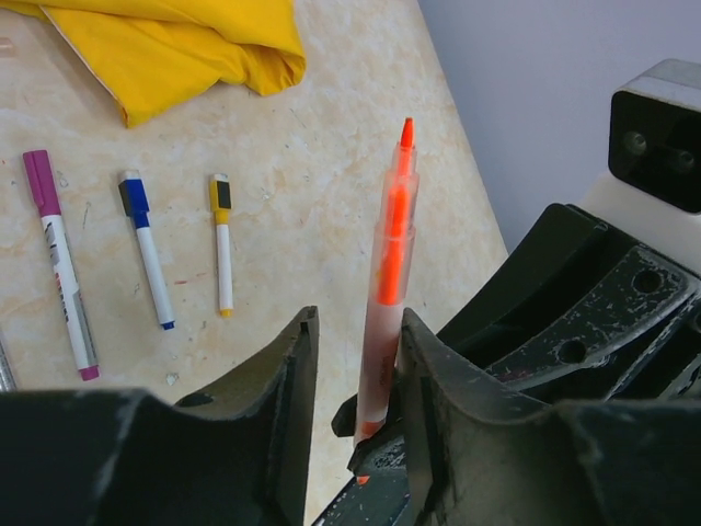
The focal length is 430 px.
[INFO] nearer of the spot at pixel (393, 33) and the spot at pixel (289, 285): the spot at pixel (289, 285)
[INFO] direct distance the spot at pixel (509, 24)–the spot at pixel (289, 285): 0.570 m
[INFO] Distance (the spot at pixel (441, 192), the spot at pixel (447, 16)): 0.330 m
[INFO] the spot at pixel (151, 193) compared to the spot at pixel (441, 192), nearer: the spot at pixel (151, 193)
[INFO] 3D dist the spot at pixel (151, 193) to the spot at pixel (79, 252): 0.065 m
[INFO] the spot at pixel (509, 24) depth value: 0.664 m
